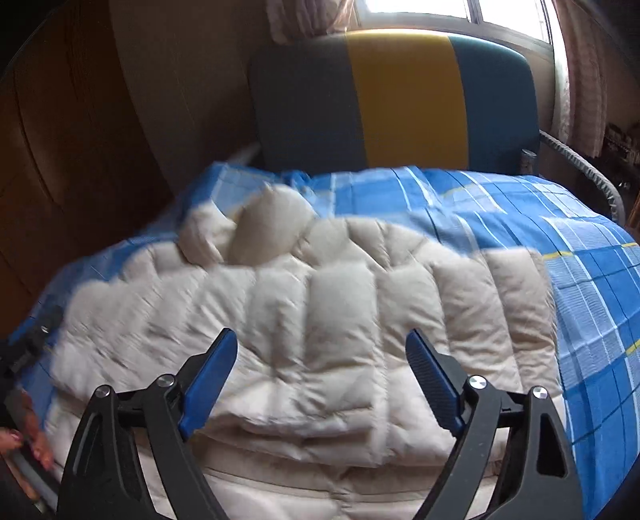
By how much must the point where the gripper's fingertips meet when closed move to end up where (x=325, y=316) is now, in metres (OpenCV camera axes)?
(0.003, -0.006, 0.024)

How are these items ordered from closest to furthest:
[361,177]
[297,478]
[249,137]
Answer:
1. [297,478]
2. [361,177]
3. [249,137]

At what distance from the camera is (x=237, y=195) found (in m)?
0.553

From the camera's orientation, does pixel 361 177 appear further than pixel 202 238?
Yes

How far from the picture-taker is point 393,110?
0.661 metres

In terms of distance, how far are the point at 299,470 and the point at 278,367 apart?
0.066m

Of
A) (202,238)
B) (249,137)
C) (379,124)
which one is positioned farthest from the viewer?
(249,137)

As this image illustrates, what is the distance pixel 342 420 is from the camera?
109 mm

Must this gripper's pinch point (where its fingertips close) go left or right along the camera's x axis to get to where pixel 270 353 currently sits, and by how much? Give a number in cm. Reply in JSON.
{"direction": "left", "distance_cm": 3.1}

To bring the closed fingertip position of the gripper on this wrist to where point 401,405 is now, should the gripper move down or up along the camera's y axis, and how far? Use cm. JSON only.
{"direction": "down", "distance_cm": 3.7}

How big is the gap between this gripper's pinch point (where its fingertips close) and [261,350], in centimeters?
4.4

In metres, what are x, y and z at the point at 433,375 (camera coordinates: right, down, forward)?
(0.042, 0.040, 0.078)

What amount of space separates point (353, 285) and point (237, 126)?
4.176ft

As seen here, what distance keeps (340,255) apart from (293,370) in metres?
0.123

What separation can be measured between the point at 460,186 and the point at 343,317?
1.524 feet

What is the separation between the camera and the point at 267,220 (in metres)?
0.229

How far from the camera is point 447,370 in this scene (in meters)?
0.074

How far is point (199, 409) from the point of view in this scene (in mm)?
66

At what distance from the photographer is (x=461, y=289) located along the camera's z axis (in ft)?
0.494

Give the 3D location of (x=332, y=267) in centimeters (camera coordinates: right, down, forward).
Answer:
(1.0, -0.1, 18.7)

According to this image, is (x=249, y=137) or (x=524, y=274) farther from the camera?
(x=249, y=137)

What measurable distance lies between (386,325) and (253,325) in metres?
0.087

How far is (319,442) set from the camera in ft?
0.349

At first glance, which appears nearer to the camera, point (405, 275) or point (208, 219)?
point (405, 275)

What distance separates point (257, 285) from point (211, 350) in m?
0.093

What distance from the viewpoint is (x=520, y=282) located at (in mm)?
135

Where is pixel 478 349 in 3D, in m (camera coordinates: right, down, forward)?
(0.097, 0.050, 0.122)
